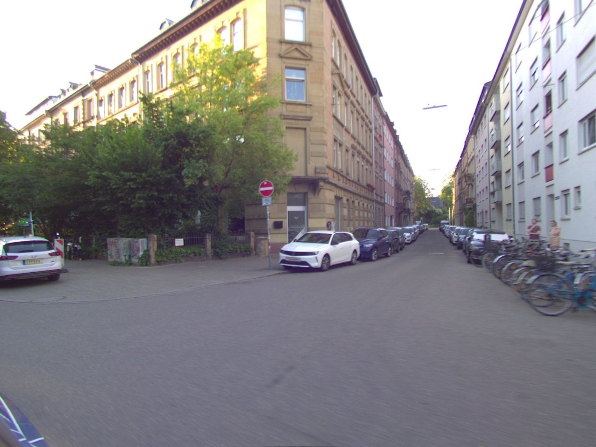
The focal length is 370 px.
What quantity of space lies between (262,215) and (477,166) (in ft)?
137

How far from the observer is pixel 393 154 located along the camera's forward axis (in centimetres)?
5883

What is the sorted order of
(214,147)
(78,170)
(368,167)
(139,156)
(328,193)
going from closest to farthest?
(139,156), (214,147), (78,170), (328,193), (368,167)

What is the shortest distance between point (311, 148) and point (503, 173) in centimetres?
2152

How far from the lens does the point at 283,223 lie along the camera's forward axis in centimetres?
2070

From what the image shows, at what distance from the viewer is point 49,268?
453 inches

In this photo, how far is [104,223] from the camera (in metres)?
19.6

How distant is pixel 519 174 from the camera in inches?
1094

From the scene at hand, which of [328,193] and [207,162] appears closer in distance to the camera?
[207,162]

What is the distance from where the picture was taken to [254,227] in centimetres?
2124

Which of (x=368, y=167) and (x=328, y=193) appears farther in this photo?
(x=368, y=167)

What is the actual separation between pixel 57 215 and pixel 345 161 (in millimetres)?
18202

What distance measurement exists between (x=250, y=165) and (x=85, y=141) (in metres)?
10.9

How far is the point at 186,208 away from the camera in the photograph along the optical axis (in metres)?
16.3

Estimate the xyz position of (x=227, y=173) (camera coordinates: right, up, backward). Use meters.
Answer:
(-3.54, 2.43, -18.70)

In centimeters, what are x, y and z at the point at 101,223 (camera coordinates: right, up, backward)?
(-986, 2, -1876)

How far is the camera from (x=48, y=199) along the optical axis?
19.9 metres

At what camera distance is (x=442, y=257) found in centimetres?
1852

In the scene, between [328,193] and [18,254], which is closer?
[18,254]

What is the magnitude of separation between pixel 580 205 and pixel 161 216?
60.6ft

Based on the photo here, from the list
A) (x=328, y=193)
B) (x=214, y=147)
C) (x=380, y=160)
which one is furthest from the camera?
(x=380, y=160)

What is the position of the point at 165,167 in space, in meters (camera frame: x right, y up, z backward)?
(-5.44, 2.25, -15.33)

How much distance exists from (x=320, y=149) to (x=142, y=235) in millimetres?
10626
